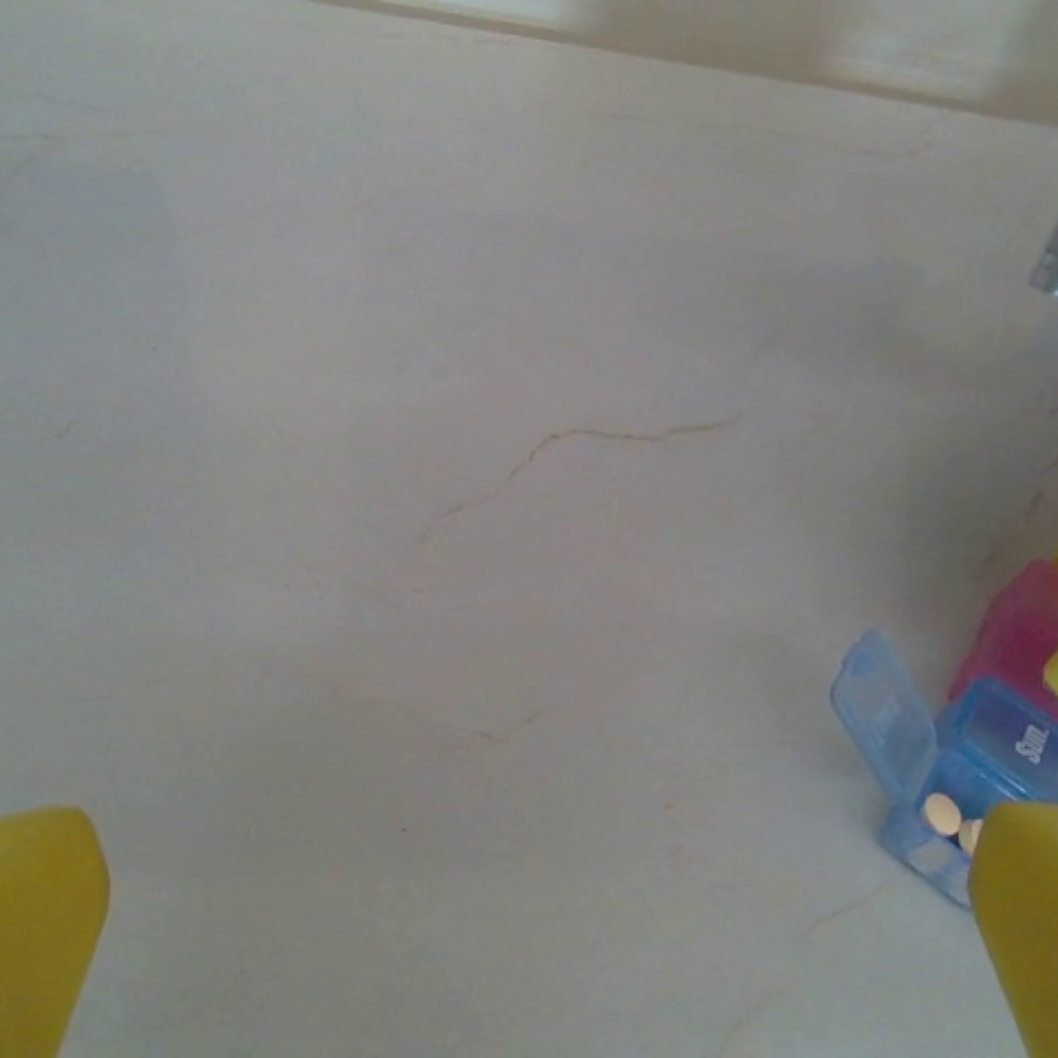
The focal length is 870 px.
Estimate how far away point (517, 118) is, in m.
0.42
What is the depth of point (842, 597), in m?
0.28
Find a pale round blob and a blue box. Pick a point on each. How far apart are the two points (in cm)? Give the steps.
Pale round blob: pixel (942, 813), depth ~ 22.6 cm
Blue box: pixel (995, 749), depth ~ 23.0 cm
Difference across the image ~ 2.3 cm
Depth difference = 23.0 - 22.6 = 0.4 cm
Straight-line distance = sqrt(difference across the image**2 + depth difference**2) = sqrt(2.3**2 + 0.4**2) = 2.3 cm
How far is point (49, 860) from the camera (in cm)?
8.7
